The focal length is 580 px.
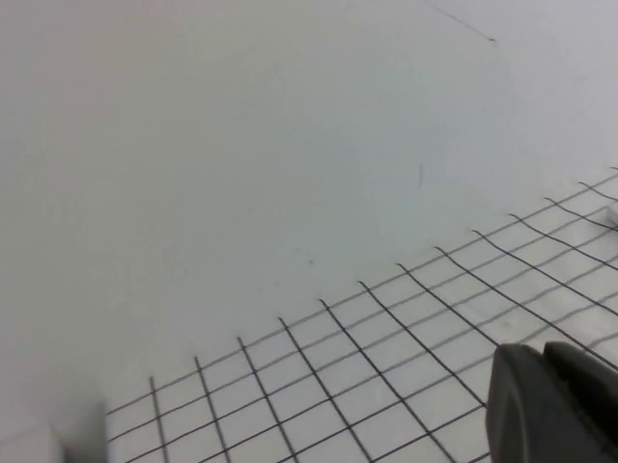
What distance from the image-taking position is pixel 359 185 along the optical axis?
2.111 feet

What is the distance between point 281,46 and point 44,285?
12.54 inches

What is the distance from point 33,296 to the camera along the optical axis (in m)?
0.558

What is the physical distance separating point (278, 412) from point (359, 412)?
0.077 metres

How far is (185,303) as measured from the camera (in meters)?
0.620

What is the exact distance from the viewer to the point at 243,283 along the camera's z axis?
0.636m

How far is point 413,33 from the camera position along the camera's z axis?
1.959 ft

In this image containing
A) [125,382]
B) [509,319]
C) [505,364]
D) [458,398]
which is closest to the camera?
[505,364]

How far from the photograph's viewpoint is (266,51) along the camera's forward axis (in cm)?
54.9

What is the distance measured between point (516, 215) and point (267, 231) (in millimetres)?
315

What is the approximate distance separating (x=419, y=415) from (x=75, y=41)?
42.0cm

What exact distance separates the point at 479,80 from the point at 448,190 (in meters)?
0.127

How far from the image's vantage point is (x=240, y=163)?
582 mm

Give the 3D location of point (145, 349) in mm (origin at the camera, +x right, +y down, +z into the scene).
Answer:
(-170, 118, 622)

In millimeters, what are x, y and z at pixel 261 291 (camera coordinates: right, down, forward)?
(-49, 59, 648)

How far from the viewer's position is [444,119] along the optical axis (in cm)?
65.0

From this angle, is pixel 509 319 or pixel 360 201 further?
pixel 360 201

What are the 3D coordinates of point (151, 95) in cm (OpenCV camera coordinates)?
(-13.8, -12.9, 52.6)

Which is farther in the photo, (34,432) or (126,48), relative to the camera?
(34,432)

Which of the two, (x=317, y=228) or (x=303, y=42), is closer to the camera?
(x=303, y=42)

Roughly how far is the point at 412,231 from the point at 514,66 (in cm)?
21.6

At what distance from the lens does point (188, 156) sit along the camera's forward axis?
560mm

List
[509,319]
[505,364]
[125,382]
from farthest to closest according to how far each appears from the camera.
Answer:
[125,382], [509,319], [505,364]
